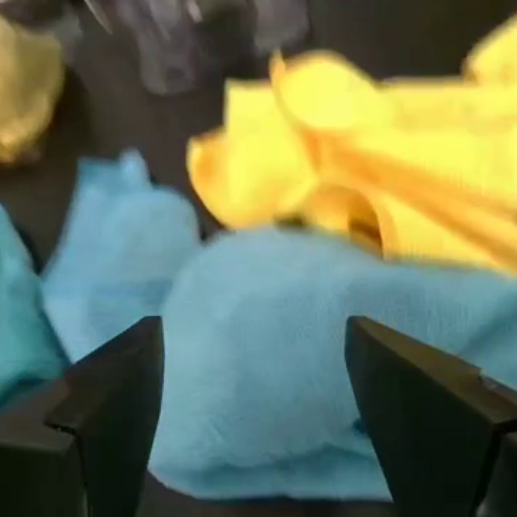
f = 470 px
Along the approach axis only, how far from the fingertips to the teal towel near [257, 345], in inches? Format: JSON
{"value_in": 1.4}

